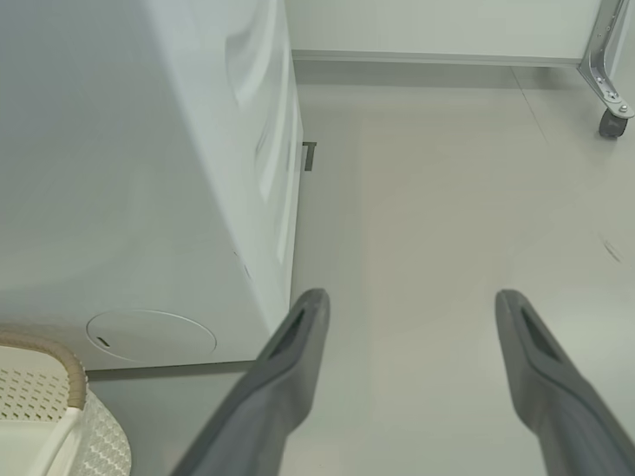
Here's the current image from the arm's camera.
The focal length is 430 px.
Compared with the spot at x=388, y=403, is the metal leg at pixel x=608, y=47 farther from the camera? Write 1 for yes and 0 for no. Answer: 1
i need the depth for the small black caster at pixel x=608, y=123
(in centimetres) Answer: 69.7 cm
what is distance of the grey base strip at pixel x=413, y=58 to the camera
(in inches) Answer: 31.3 in
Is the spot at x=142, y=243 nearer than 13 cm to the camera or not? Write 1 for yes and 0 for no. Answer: 0
